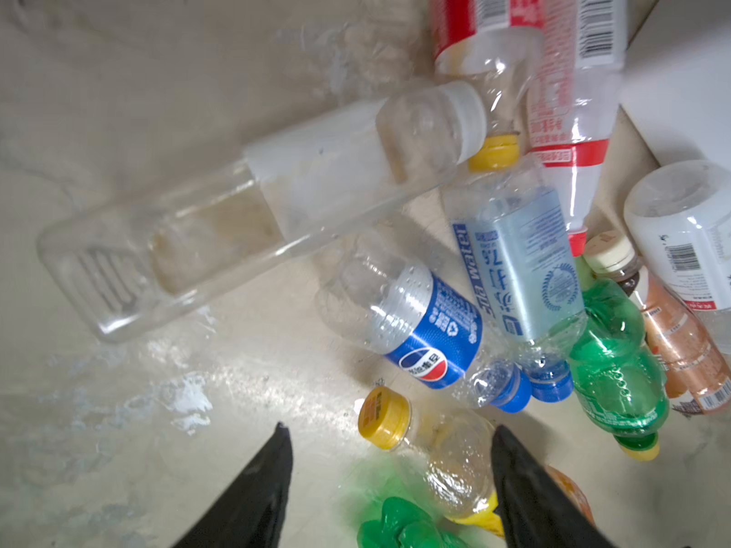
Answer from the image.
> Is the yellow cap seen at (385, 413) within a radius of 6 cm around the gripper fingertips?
no
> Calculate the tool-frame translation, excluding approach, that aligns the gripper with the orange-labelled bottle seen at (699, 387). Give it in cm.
right by 24.2 cm, down by 10.2 cm
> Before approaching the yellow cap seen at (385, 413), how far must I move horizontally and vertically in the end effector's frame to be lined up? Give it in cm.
left by 0.5 cm, down by 6.1 cm
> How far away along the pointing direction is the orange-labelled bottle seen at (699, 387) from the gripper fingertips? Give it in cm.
11.4 cm
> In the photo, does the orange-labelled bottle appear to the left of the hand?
no
